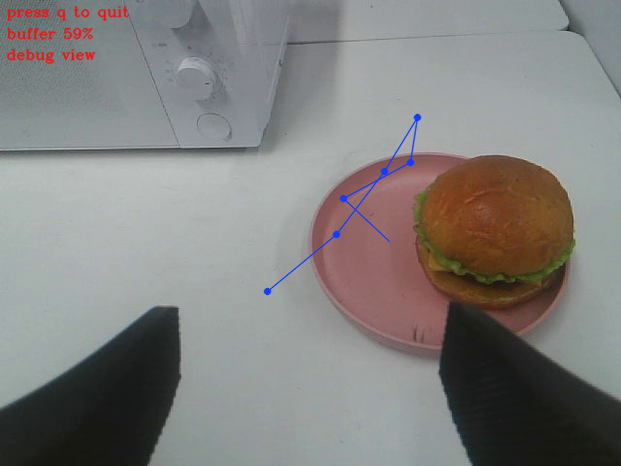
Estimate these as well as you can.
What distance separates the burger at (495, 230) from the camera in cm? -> 33.5
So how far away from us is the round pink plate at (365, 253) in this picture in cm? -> 44.2
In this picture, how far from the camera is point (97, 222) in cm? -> 50.4
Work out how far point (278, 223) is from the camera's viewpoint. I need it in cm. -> 48.2
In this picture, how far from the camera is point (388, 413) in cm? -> 35.3
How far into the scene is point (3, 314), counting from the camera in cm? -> 43.9
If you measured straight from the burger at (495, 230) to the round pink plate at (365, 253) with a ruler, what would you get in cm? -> 13.4
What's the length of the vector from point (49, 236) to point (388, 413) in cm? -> 37.3
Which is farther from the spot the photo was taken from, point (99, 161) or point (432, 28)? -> point (432, 28)
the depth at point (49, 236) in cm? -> 49.7
